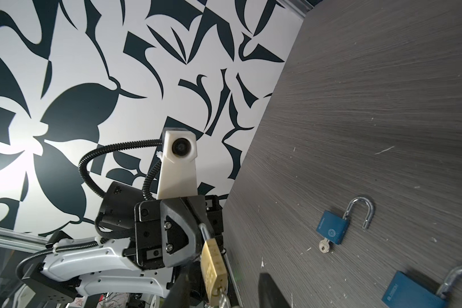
> Ignoring left-right and up-down, how far ahead of the fingers along the approach axis is the brass padlock at pixel (x=213, y=267)?
about 2.3 cm
> Along the direction of approach, how far does the blue padlock at pixel (x=331, y=229) lie ahead of the tips?
about 15.1 cm
> You're trying to reach the blue padlock at pixel (x=331, y=229). Move left or right?
right
